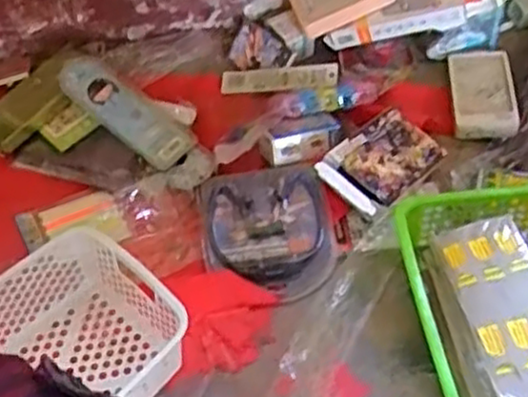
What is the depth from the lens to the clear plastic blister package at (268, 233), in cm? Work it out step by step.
Edges: (203, 254), (339, 254)
Actual span parallel to the image plane ≈ 16.7 cm
Apparent span = 339 - 203 = 136 px
Focal length ≈ 740 px
Depth = focal length · actual span / apparent span = 740 · 16.7 / 136 = 90.9 cm
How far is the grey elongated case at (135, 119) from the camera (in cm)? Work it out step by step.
Edges: (65, 62), (183, 157)
Actual span parallel to the image plane ≈ 20.3 cm
Apparent span = √((183 - 65)² + (157 - 62)²) = 151 px
Depth = focal length · actual span / apparent span = 740 · 20.3 / 151 = 99.5 cm
